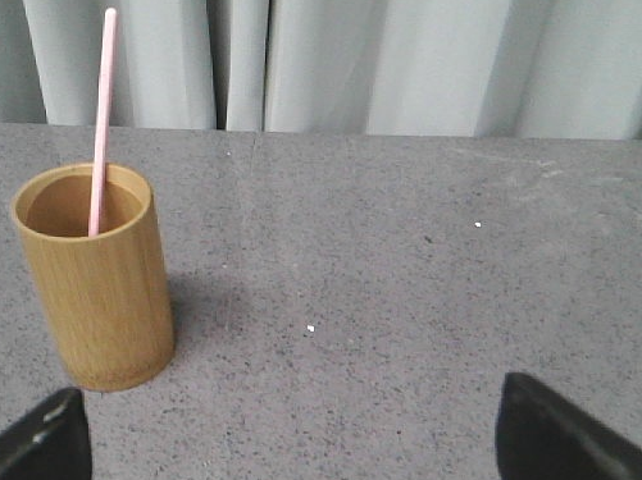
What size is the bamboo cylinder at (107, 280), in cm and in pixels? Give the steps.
Real size ≈ 14.8 cm
Edge pixels: (69, 165), (141, 382)
Size in the image = √((141 - 69)² + (382 - 165)²) = 229 px
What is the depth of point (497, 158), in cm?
66.8
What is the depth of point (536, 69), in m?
0.691
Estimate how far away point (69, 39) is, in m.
0.648
